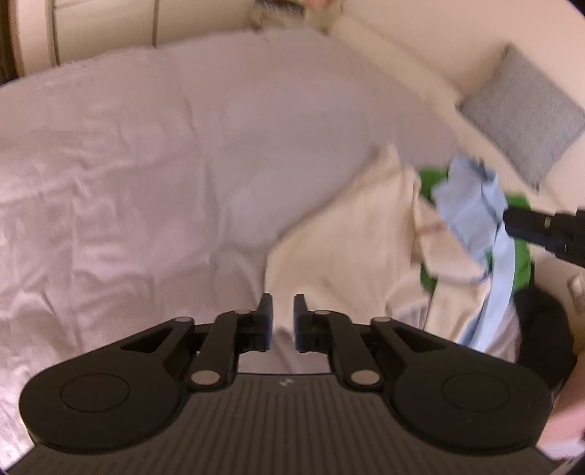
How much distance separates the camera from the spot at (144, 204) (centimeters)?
~40.2 cm
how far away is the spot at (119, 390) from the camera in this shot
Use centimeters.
~4.8 cm
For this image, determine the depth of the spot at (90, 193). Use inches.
~15.1 in
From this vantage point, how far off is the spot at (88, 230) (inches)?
~14.1 in
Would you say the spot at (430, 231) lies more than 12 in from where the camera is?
yes
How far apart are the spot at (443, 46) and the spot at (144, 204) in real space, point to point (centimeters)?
~111.3 cm
